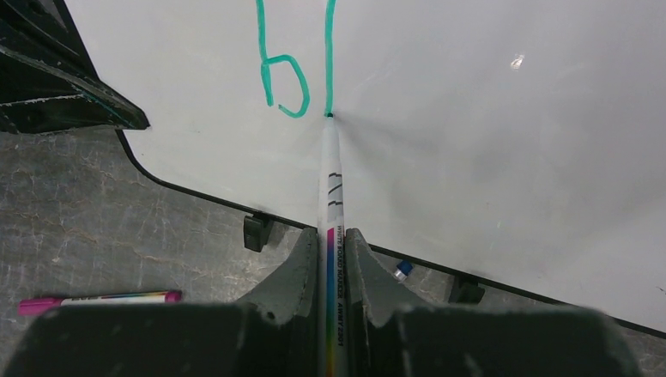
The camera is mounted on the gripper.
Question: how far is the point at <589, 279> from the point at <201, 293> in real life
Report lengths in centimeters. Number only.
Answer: 26.9

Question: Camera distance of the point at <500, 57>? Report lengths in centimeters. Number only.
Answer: 14.3

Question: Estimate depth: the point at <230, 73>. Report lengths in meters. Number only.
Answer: 0.191

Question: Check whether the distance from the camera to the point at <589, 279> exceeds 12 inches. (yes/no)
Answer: no

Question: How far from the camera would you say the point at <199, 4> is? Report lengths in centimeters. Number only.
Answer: 16.9

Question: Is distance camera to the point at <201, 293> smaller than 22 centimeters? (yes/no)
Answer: no

